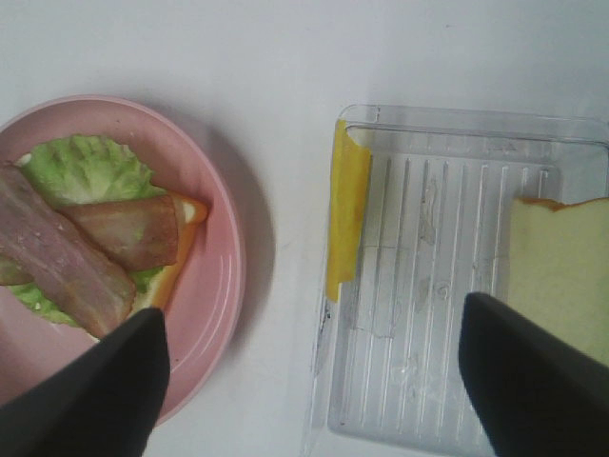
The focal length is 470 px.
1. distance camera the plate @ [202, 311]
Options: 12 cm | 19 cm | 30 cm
30 cm
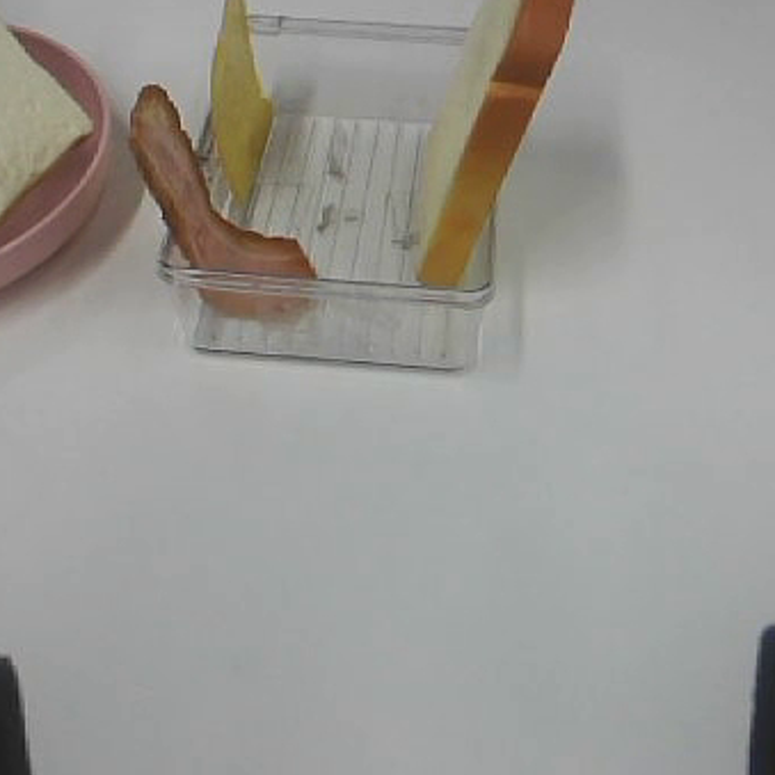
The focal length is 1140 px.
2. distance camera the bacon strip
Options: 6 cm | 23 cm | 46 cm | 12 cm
46 cm
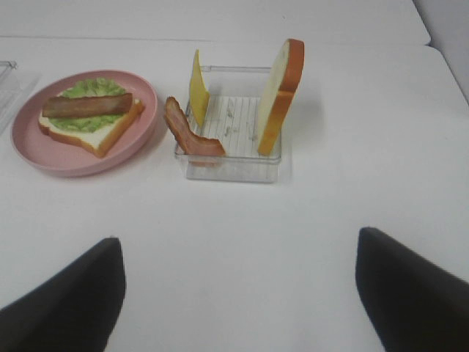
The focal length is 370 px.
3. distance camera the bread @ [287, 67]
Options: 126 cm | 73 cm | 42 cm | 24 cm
42 cm
